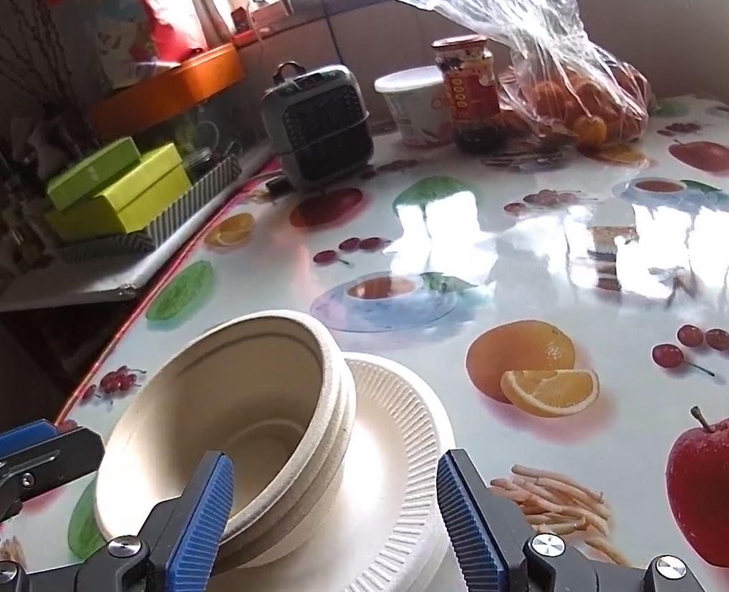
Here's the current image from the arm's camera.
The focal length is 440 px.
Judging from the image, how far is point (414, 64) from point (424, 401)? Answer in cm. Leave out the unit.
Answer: 67.1
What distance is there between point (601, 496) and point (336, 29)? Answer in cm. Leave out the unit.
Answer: 78.4
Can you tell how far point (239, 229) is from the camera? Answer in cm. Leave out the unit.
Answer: 49.9
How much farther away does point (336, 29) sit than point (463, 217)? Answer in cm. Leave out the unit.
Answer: 30.6
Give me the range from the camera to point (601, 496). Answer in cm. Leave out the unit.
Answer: 16.6
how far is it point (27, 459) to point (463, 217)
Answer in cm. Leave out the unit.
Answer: 35.9
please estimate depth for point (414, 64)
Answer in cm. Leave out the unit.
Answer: 69.2
